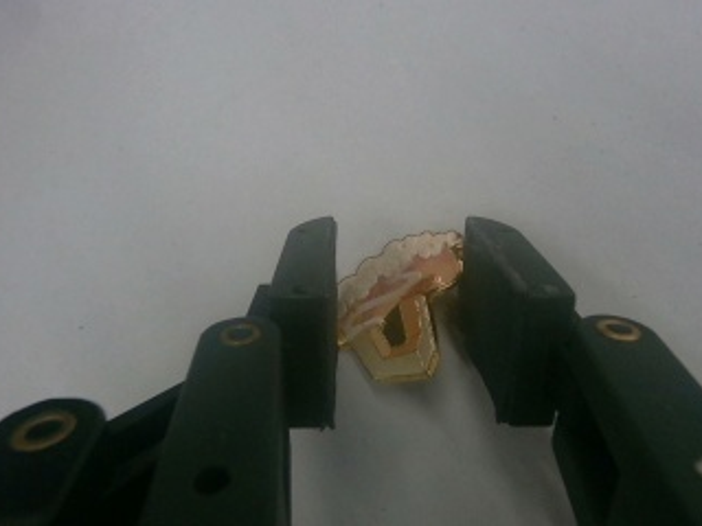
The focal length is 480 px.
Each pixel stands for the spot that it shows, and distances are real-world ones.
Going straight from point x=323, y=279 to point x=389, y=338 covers 2.9 cm.
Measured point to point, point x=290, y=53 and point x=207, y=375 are 11.1 cm apart.
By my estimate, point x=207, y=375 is 6.2 cm from the camera.
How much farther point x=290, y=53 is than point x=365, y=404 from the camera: 3.7 cm.
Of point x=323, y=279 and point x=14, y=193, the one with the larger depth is point x=14, y=193.
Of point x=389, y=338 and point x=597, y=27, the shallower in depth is point x=389, y=338.
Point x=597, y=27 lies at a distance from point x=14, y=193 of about 17.5 cm.
